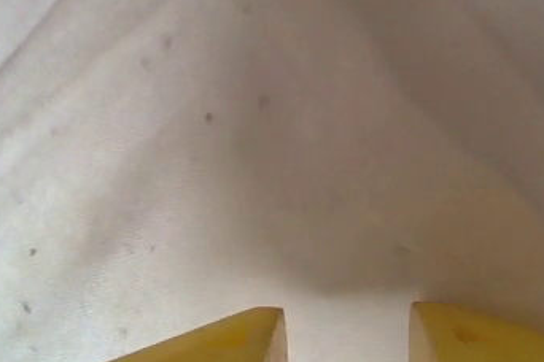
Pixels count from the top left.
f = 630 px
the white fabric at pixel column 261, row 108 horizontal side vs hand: left
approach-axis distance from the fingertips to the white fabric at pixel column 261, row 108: 23 millimeters
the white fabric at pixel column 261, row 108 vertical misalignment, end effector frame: 27 millimeters up
